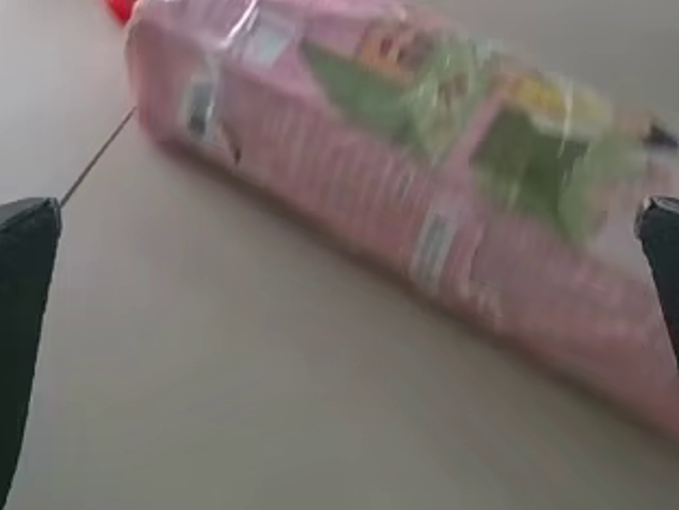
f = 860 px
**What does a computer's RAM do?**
It temporarily holds the data and programs the computer is currently using.

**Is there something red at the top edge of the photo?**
Yes, near the top left.

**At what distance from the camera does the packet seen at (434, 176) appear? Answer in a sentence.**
Its depth is about 235 mm.

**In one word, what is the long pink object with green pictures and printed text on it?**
Packet

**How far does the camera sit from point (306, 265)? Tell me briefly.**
Looks like 270 mm.

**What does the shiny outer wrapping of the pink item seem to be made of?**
It seems to be made of thin, glossy plastic.

